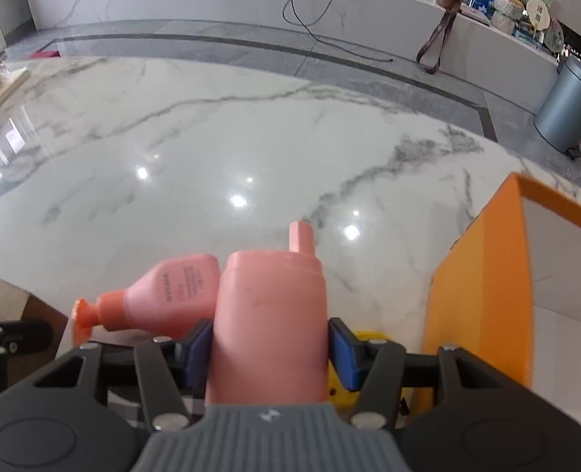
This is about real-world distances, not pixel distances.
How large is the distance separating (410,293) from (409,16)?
142.6 cm

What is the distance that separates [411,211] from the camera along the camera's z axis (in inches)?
11.35

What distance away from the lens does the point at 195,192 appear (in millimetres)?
280

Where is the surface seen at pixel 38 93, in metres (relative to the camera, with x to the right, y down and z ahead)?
(-0.379, -0.224, 0.373)

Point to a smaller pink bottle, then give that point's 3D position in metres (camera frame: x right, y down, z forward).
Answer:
(176, 294), at (-0.065, 0.033, 0.184)

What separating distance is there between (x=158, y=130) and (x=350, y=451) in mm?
347

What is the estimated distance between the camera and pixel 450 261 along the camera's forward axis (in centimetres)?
22.1

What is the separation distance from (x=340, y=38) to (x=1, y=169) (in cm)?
147.5

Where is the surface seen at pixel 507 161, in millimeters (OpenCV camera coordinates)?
(274, -96, 353)

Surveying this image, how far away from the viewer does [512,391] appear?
5.9 centimetres

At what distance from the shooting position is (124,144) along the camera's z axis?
1.016ft

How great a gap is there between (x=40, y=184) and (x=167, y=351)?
0.296 m

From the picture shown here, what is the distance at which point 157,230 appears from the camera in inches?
10.09

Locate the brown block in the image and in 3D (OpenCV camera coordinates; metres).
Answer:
[6, 297], at (-0.155, 0.033, 0.134)

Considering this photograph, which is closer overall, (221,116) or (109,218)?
(109,218)

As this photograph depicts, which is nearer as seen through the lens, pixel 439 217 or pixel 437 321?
pixel 437 321

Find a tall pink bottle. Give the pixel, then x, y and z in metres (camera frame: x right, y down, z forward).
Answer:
[270, 302], at (-0.007, 0.026, 0.127)

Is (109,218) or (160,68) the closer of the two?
(109,218)

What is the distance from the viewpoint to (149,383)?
0.067 meters

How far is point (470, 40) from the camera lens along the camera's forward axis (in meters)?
1.145

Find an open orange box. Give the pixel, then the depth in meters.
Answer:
(477, 294), 0.163 meters
